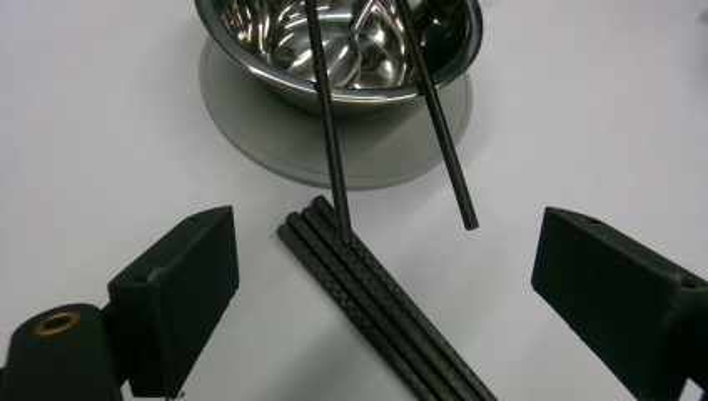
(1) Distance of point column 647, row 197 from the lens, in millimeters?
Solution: 210 mm.
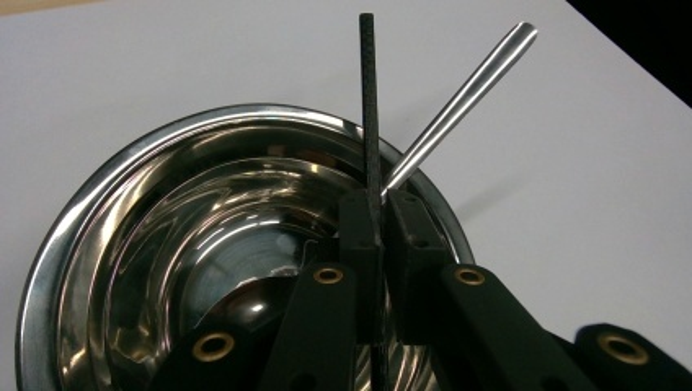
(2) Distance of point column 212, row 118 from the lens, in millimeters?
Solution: 129 mm.
